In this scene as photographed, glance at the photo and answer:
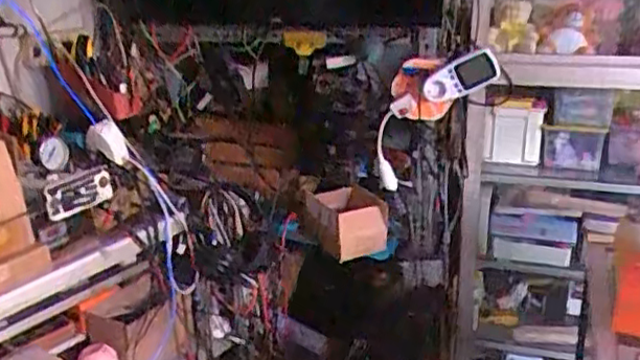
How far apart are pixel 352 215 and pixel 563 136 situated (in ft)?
2.143

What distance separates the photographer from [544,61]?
159.2cm

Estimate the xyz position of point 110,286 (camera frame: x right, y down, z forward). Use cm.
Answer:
(-46.1, 23.4, 147.6)

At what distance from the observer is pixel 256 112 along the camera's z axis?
1756mm

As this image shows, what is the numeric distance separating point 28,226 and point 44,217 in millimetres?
67

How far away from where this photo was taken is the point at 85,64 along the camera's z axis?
1.538 m

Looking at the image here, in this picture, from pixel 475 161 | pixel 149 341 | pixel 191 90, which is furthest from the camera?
pixel 191 90

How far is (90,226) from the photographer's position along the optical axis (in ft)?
4.404

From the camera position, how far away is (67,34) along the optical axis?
5.230 feet

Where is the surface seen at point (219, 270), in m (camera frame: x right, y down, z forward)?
(-0.221, 0.199, 1.472)

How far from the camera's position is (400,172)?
1617mm

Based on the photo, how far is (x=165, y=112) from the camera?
184.5 centimetres

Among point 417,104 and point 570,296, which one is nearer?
point 417,104

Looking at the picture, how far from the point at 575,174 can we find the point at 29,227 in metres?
1.259

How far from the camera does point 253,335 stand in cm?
161.9

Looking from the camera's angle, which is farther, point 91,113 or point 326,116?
point 326,116

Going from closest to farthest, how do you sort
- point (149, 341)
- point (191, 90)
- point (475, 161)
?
point (149, 341)
point (475, 161)
point (191, 90)

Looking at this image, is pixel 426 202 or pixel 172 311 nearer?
pixel 172 311

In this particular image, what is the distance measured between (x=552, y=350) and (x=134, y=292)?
111.7cm

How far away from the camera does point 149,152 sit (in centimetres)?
153.8

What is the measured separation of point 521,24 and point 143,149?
3.115 ft

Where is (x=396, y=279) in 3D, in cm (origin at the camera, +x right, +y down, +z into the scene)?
(20.3, 26.4, 177.0)

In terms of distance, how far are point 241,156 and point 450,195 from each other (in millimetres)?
569
